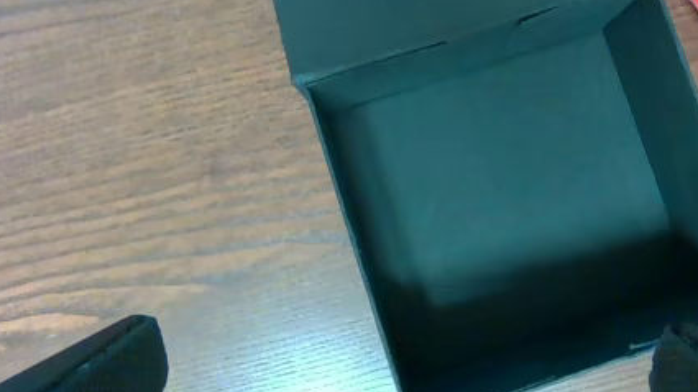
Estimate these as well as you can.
Guess how far point x=199, y=186 is from the lens. A rough figure will do.
about 14 inches
Say the depth of point x=590, y=30. A rough figure will do.
about 13 inches
Compute the norm of the vector from point x=199, y=186 to point x=590, y=30. A rough figure will do.
about 11 inches
Along the viewing direction, how far away is point x=357, y=110? A rough figure will do.
about 14 inches
need distance point x=133, y=130 to point x=312, y=174
A rough figure will do.
about 5 inches
Point x=551, y=133: less than 22 inches from camera?
yes
